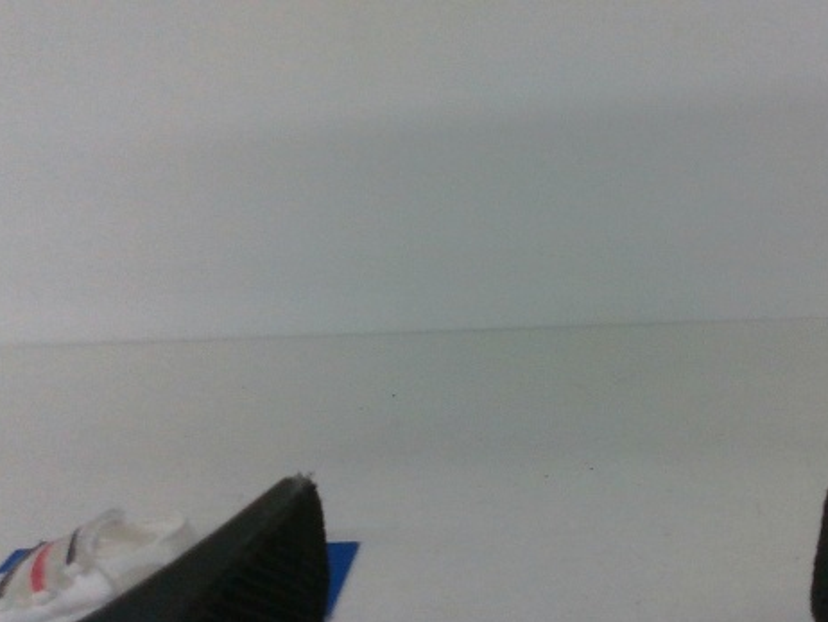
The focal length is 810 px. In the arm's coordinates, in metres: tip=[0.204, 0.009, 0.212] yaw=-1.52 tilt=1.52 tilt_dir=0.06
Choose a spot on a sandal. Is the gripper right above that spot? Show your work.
Sandal: pixel (72, 572)
Where the gripper would land: below the image
Gap right in the image ≈ -0.231 m
Gap up in the image ≈ 0.197 m
Image right, in the arm's axes = (cos(yaw), sin(yaw)) = (cos(-1.52), sin(-1.52)) = (0.051, -0.999)
Image up, in the arm's axes = (-sin(yaw), cos(yaw)) = (0.999, 0.051)
Move = gap right × image right + gap up × image up = -0.231 × (0.051, -0.999) + 0.197 × (0.999, 0.051) = (0.185, 0.241) m
Goal = tip + move = (0.204, 0.009) + (0.185, 0.241) = (0.389, 0.250) m
Length of the move = √(0.185² + 0.241²) = 0.304 m
Lined up (within 0.02 m)? 0.304 ≥ 0.02, so no
